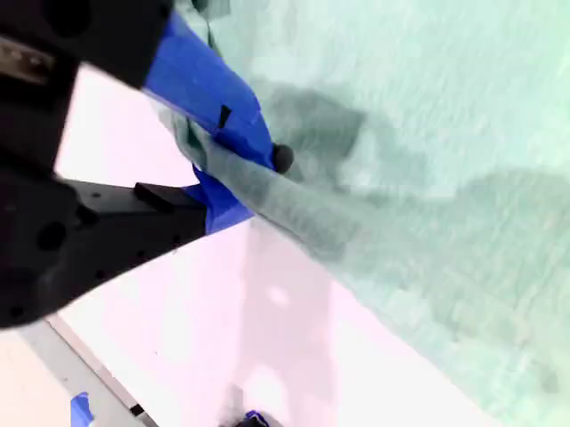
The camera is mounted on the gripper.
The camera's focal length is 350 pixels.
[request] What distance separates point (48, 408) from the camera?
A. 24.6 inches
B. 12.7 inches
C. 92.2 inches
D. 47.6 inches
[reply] B
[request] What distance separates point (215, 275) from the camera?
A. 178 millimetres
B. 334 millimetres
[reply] A
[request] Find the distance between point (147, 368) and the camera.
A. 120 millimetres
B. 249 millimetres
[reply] B
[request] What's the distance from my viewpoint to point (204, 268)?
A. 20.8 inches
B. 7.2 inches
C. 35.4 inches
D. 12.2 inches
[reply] B
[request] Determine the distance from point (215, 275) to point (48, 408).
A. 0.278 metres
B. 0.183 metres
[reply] A
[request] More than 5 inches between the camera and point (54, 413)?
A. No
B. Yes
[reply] B
